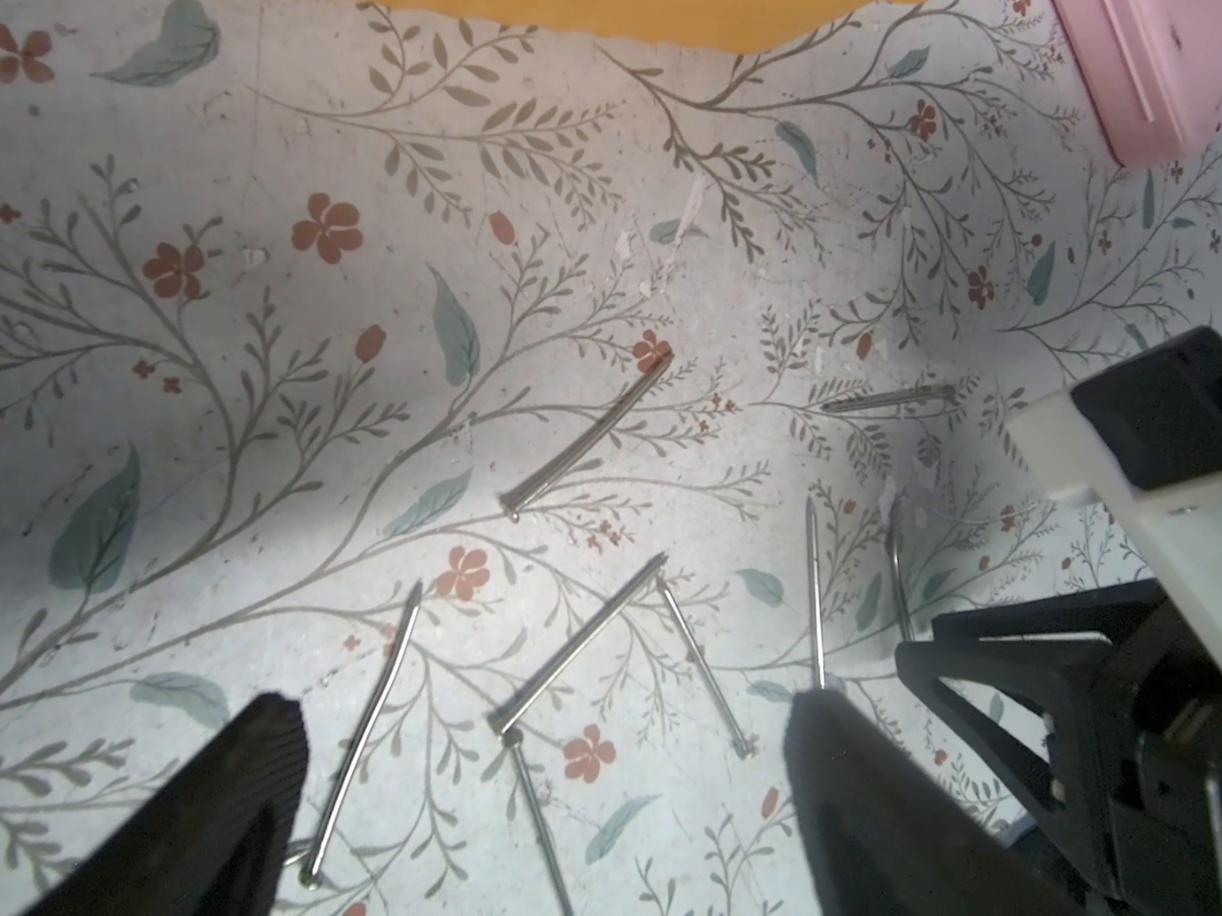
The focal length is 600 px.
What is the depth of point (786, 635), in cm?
22.3
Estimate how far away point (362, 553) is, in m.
0.158
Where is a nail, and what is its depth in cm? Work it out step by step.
Pixel: (631, 589)
Edge pixels: (493, 728), (665, 555)
Apparent size = √((665 - 493)² + (728 - 555)²) = 244 px
True size ≈ 7.2 cm
Distance = focal length × true size / apparent size = 600 × 7.2 / 244 = 17.7 cm
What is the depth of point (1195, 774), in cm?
14.2
